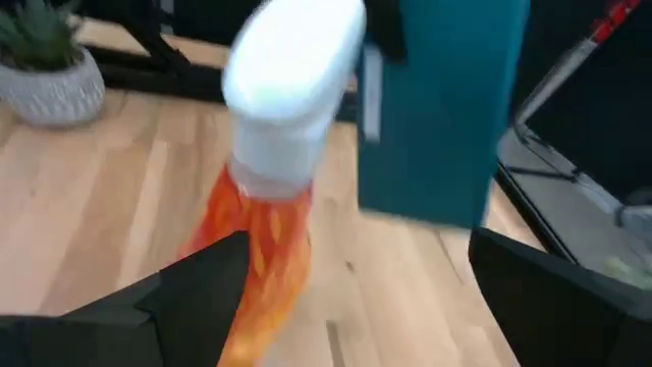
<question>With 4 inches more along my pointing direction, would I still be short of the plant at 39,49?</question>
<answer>Yes.</answer>
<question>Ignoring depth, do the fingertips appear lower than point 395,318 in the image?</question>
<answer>No.</answer>
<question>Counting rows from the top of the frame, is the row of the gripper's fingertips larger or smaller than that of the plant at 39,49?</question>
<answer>Larger.</answer>
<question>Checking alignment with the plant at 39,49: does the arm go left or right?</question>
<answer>left</answer>
